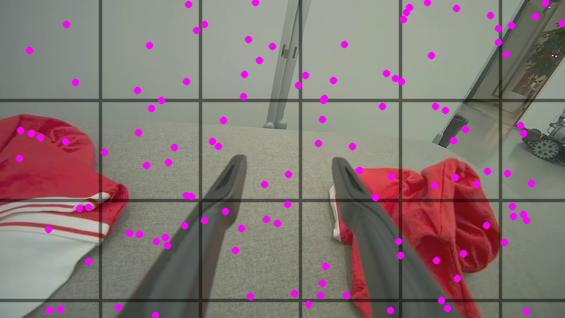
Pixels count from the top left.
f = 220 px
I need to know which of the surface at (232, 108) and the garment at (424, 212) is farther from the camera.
the surface at (232, 108)
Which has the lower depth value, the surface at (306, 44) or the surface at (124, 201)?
the surface at (124, 201)
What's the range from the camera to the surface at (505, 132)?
105.3 inches
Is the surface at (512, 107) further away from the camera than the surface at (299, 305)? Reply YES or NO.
YES
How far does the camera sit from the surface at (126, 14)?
18.4 inches
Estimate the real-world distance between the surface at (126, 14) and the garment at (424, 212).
25.9 inches
